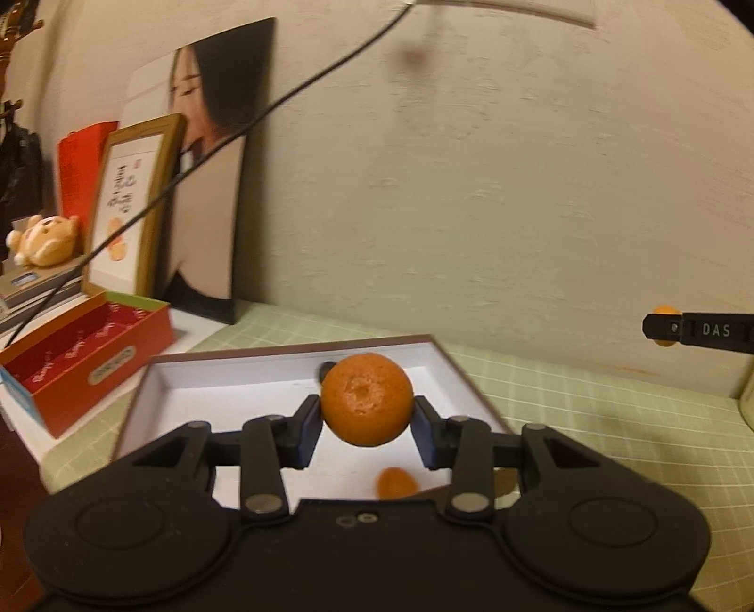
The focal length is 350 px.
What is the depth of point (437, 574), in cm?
4.3
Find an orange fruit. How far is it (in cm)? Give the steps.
Position in the image: (367, 394)
Endpoints: (367, 353), (367, 446)
Size in the image = 446 - 353 = 93 px
Actual size ≈ 3.9 cm
Depth = focal length · actual size / size in the image = 350 · 3.9 / 93 = 14.7 cm
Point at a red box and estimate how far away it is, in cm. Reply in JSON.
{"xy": [118, 338], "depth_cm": 33.9}
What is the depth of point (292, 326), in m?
0.51
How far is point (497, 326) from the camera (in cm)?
48.3
